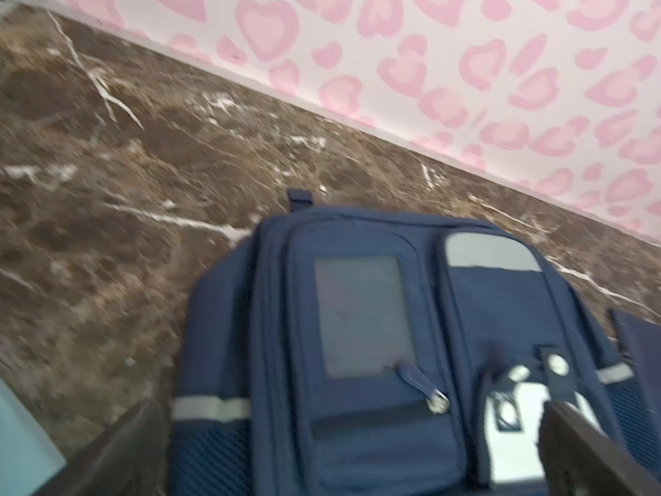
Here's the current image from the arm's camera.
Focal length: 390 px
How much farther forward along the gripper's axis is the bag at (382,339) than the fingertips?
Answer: 144 millimeters
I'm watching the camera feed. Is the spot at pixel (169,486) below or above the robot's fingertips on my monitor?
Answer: below
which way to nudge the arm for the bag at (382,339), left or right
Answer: right
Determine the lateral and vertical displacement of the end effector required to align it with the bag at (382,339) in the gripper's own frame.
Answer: 28 millimeters to the right, 118 millimeters down
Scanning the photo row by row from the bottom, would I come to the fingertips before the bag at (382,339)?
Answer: yes
